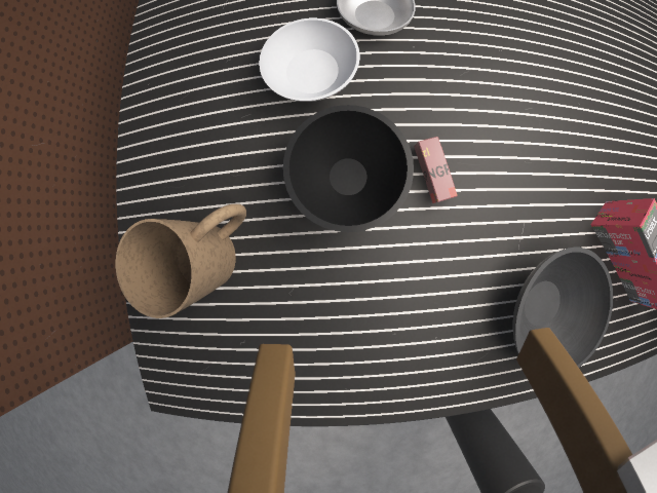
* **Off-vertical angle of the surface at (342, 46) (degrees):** 33°
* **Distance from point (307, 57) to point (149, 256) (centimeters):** 25cm
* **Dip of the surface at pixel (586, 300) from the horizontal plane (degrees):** 52°
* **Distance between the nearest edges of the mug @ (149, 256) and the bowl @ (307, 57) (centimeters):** 10cm
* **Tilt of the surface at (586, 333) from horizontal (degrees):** 60°
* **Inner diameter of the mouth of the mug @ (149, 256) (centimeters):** 7cm
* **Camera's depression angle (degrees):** 85°
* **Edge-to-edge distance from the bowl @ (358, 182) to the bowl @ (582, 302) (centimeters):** 13cm
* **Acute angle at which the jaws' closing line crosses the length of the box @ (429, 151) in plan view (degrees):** 73°
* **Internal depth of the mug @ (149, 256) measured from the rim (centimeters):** 9cm
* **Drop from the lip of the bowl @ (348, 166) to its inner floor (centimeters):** 5cm
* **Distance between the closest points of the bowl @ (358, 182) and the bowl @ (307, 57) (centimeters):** 2cm
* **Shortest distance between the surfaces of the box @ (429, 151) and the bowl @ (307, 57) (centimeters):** 8cm
